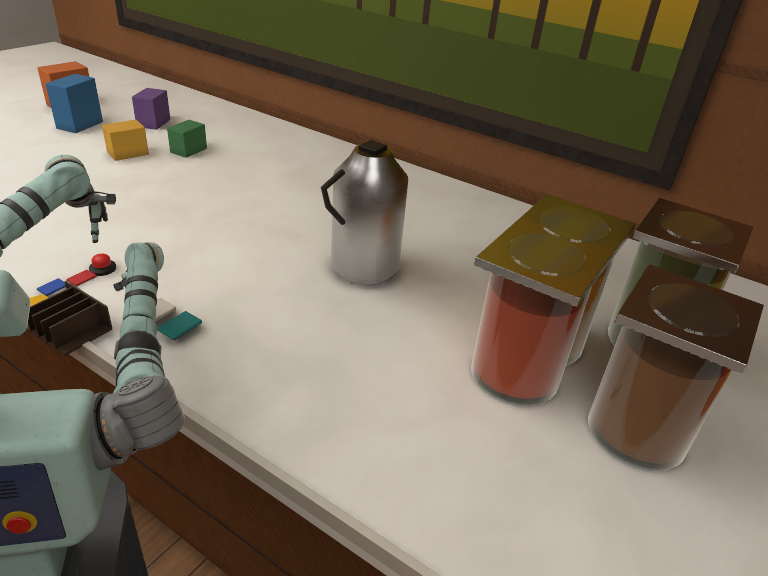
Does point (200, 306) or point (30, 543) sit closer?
point (30, 543)

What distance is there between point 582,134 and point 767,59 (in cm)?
59.3

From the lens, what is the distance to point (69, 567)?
108.0 centimetres

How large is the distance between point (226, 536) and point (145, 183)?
1318 millimetres

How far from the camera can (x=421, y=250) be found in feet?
6.851

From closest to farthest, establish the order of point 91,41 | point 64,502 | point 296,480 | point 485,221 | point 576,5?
point 64,502 < point 296,480 < point 576,5 < point 485,221 < point 91,41

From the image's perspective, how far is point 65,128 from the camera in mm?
2677

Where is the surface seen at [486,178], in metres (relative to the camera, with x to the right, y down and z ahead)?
(0.424, -0.453, 2.538)

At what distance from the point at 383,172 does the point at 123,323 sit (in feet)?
2.597

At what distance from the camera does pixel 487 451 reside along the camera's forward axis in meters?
1.393

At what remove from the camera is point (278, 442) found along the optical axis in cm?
137.0

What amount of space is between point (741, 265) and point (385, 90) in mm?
1530

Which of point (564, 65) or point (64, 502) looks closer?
point (64, 502)

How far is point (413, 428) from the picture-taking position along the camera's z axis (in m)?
1.433

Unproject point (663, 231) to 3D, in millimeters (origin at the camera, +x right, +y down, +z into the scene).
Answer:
(696, -141, 1526)

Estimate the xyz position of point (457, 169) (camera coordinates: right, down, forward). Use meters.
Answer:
(0.311, -0.502, 2.598)

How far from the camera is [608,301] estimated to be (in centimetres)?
192.1

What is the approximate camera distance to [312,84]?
2.844 meters

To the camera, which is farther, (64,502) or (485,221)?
(485,221)

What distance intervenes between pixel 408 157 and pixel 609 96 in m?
0.911

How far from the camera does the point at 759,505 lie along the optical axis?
1327 mm

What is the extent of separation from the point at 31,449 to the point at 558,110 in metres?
1.965

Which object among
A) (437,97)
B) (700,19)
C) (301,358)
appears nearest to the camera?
(301,358)
